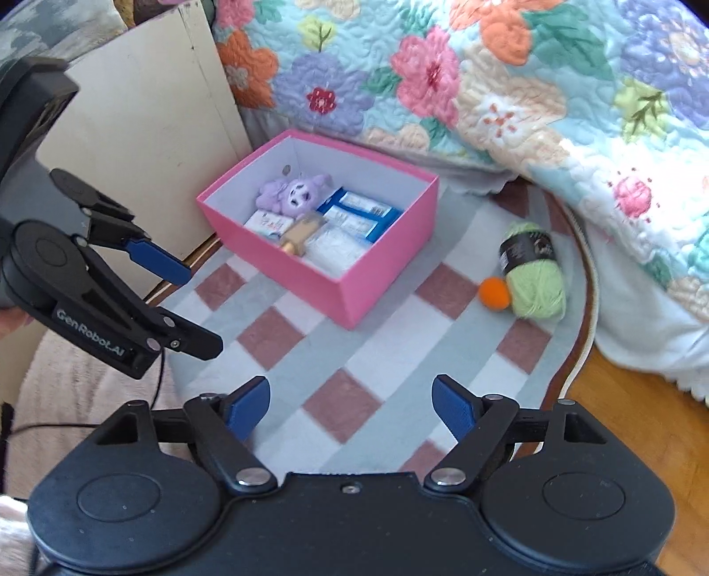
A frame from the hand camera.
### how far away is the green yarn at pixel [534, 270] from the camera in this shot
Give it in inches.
Approximately 13.0 inches.

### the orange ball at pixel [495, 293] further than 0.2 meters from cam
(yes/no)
Yes.

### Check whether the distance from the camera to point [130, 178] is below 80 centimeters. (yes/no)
Yes.

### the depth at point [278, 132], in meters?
Approximately 0.507 meters.

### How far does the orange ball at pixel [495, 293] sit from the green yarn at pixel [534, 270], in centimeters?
Approximately 5.7 centimeters.

